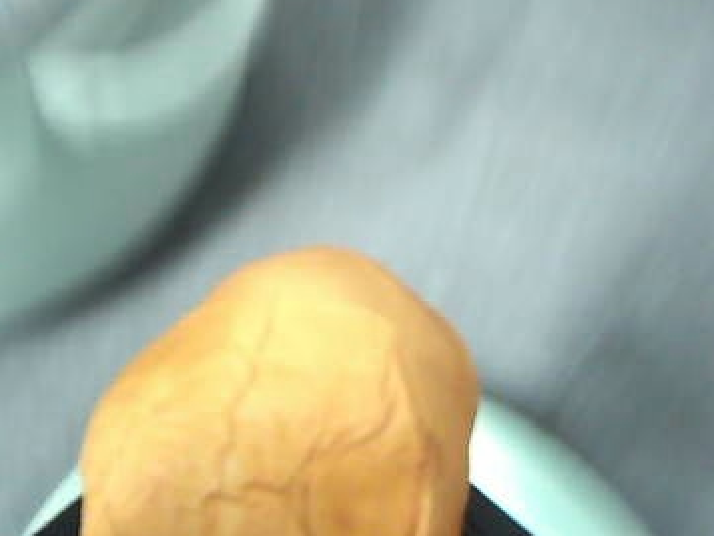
(1) What's the camera depth reading for the spot at pixel 2,220?
Solution: 226 mm
(2) Work out how far the spot at pixel 0,214 is from the camera's viewpoint.
Solution: 224 mm
(3) If I'm looking through this camera, how far away is the spot at pixel 200,431?
Solution: 95 mm
(4) Tell me: the spot at pixel 66,469 or the spot at pixel 26,126, which is nearer the camera?
Solution: the spot at pixel 26,126
(5) From where this photo was taken, how far away is the spot at pixel 667,445?
Solution: 286 mm
(6) What is the distance between the camera and the spot at pixel 240,234?
Solution: 317 mm
(7) need distance the spot at pixel 200,431 to the spot at pixel 0,214
Solution: 151 mm
(8) Measure the straight-line distance from the spot at pixel 66,469 to the spot at pixel 2,220.
Solution: 104 mm
